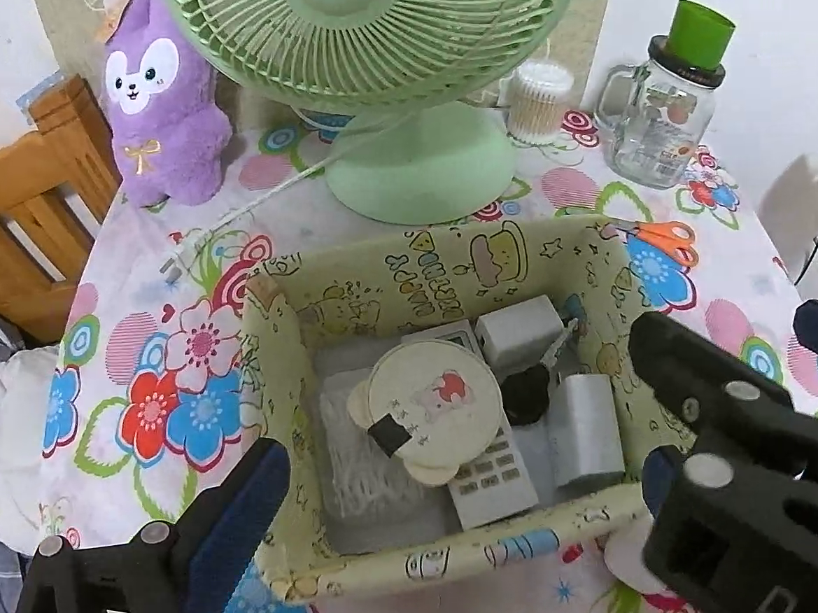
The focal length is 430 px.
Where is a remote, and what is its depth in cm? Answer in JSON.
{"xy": [493, 478], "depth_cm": 22.1}
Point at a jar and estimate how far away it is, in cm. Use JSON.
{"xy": [661, 124], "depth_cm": 32.3}
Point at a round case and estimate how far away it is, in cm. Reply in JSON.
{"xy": [436, 397], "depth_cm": 22.5}
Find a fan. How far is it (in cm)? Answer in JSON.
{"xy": [387, 40], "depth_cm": 17.1}
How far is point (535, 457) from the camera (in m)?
0.247
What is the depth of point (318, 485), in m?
0.209
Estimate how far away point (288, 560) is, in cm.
13.9
